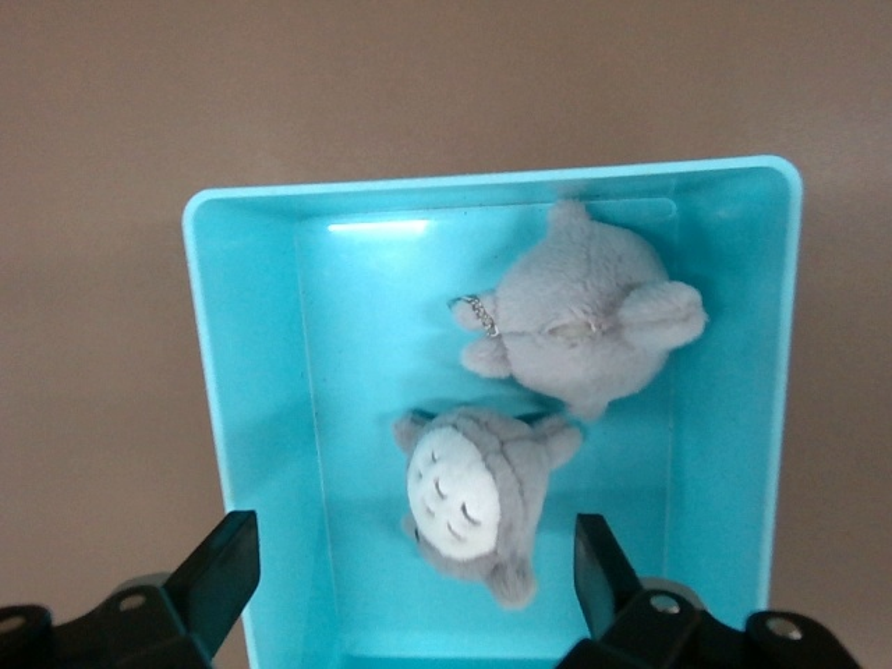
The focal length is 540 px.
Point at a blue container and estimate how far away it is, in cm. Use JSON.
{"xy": [251, 418], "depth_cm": 26.5}
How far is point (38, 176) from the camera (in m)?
0.319
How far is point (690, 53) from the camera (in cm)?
28.4
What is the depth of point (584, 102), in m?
0.292
